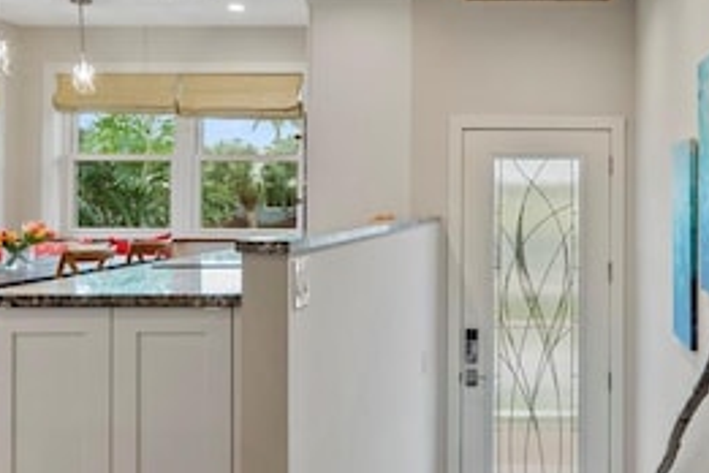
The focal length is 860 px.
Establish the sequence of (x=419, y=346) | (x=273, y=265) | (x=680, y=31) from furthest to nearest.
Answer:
(x=419, y=346), (x=680, y=31), (x=273, y=265)

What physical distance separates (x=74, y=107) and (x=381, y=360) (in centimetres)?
471

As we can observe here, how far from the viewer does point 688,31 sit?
321 centimetres

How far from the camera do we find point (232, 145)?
732 centimetres

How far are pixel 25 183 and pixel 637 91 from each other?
508cm

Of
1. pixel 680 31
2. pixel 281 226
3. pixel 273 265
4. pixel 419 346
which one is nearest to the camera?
pixel 273 265

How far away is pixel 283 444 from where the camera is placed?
2358 mm

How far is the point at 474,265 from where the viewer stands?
4971 mm

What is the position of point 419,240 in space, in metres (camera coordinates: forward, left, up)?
(4.31, -0.34, -0.02)

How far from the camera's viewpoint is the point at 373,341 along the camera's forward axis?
3355 mm

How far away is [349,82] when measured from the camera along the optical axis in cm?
519

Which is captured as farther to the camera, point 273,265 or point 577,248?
point 577,248

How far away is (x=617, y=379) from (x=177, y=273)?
2731 millimetres

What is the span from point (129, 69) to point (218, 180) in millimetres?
1129

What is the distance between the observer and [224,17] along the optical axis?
6.75 metres

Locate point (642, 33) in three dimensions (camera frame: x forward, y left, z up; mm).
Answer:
(4540, -1597, 1126)

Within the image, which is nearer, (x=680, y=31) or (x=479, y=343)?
(x=680, y=31)

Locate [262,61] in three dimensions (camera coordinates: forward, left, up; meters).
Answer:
(7.10, 0.70, 1.41)

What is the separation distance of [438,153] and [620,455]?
6.70 ft

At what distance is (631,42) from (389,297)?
2321 millimetres

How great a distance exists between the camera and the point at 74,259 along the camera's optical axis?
6277 millimetres

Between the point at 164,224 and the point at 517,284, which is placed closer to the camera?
the point at 517,284

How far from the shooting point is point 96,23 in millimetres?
7235
